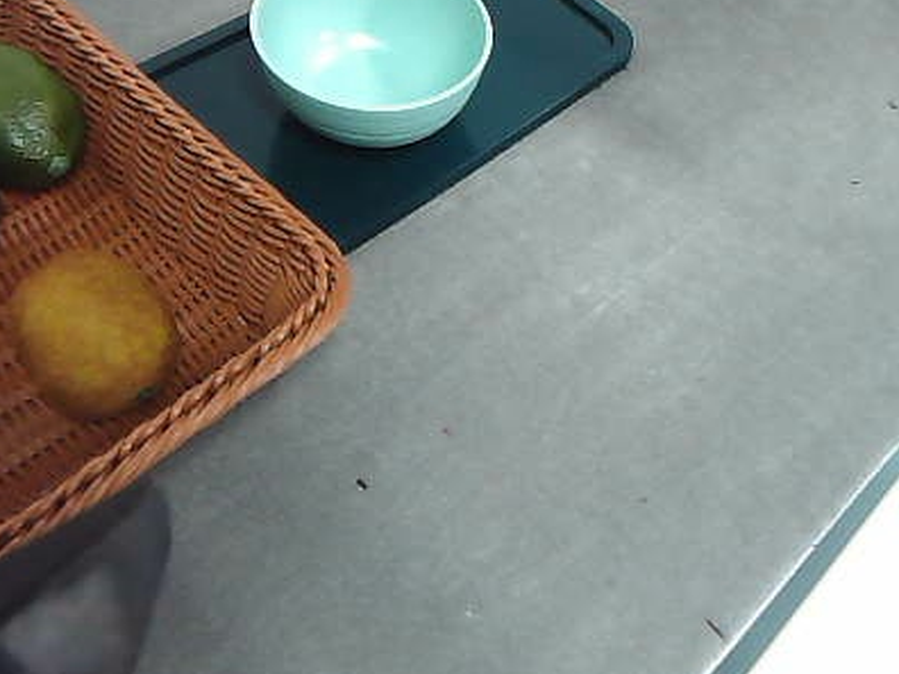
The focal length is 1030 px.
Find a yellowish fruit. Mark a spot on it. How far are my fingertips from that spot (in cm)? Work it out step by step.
Where the fingertips would meet: pixel (563, 502), depth ≈ 12.3 cm
Yellowish fruit: pixel (96, 334), depth ≈ 40.1 cm
Ahead = object depth - fingertip depth = 40.1 - 12.3 = 27.8 cm
Right of the fingertips ≈ -17.9 cm
Down from the fingertips ≈ 0.1 cm
Total distance = sqrt(ahead^2 + right^2 + down^2) = sqrt(27.8^2 + (-17.9)^2 + 0.1^2) = 33.1 cm
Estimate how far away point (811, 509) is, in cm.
45.6
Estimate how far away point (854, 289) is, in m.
0.54
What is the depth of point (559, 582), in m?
0.42
